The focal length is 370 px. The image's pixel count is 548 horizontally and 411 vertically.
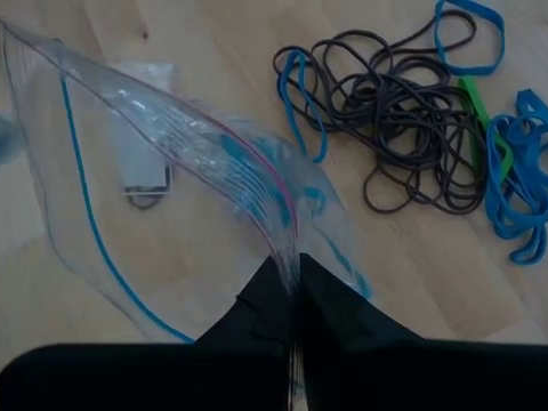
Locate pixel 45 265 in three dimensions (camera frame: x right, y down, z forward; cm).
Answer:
(-16.1, 4.2, 25.0)

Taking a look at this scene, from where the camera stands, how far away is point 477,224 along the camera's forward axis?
0.235 metres

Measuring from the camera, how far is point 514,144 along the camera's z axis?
0.794 ft

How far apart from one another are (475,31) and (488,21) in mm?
16

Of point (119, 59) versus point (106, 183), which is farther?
point (119, 59)

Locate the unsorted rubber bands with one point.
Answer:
(403, 126)

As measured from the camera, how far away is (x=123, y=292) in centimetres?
24.0

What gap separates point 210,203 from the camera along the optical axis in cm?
25.3

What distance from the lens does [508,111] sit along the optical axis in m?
0.255

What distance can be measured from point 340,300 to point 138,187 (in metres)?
0.219

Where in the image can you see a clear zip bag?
[158, 148]

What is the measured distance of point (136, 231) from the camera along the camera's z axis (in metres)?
0.252

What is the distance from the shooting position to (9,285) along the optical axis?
248mm

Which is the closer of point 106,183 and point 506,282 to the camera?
point 506,282

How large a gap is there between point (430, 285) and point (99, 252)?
216mm

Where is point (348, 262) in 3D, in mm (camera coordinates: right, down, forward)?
(46, 35, 235)

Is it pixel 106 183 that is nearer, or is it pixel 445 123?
pixel 445 123

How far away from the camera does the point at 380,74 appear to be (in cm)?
26.3
